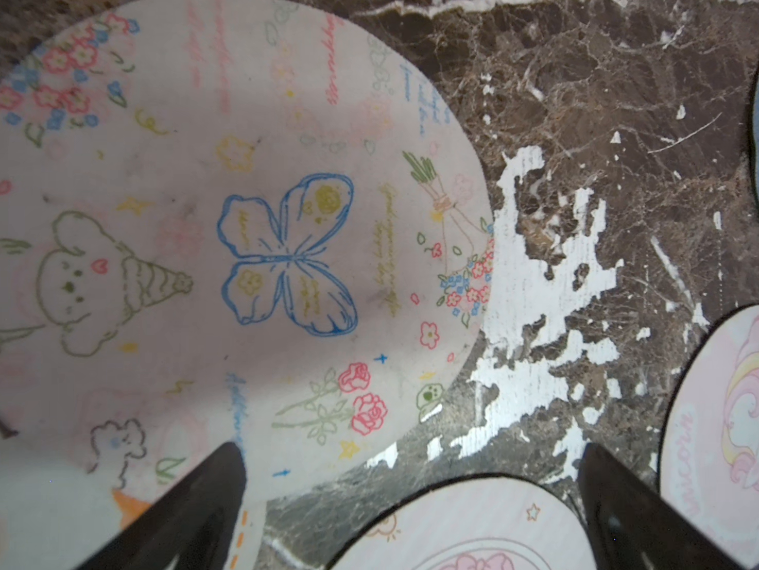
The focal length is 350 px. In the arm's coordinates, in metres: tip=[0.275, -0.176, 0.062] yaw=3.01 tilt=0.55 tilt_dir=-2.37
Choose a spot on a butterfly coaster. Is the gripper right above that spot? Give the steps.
Butterfly coaster: at (226, 254)
Where the gripper would land: (368, 388)
Offset right in the image ≈ -0.051 m
Offset up in the image ≈ 0.052 m
Image right, in the arm's axes = (cos(yaw), sin(yaw)) = (cos(3.01), sin(3.01)) = (-0.991, 0.131)
Image up, in the arm's axes = (-sin(yaw), cos(yaw)) = (-0.131, -0.991)
Move = offset right * image right + offset up * image up = -0.051 * (-0.991, 0.131) + 0.052 * (-0.131, -0.991) = (0.044, -0.058) m
Target = tip + move = (0.275, -0.176) + (0.044, -0.058) = (0.319, -0.234) m
Distance to move = sqrt(0.044^2 + (-0.058)^2) = 0.073 m
Lined up (within 0.02 m)? 0.073 >= 0.02, so no
